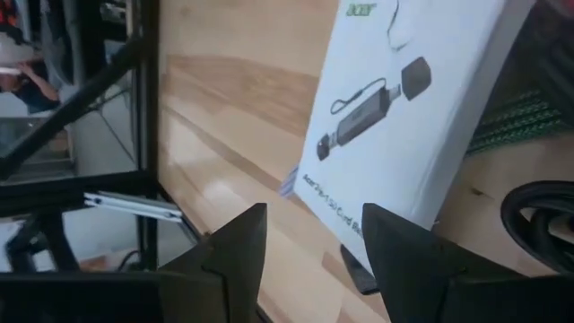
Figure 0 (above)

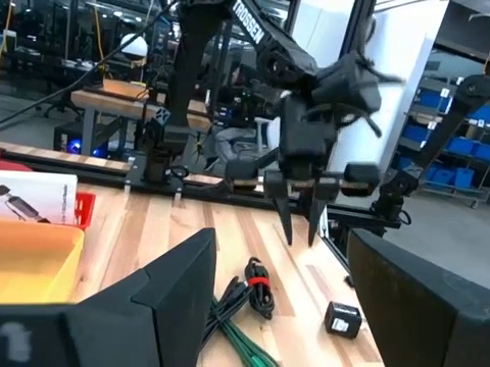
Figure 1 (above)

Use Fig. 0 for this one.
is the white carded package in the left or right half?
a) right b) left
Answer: a
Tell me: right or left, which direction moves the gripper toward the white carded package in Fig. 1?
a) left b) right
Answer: a
